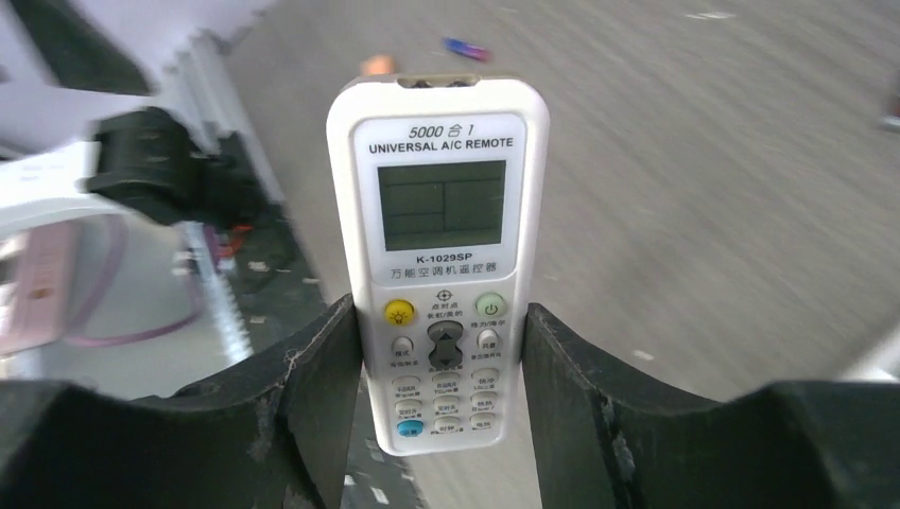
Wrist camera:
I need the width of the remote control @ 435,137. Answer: For the remote control @ 435,137, the width is 4.7 cm.
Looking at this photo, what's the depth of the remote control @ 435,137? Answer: The z-distance from the camera to the remote control @ 435,137 is 9.8 cm.
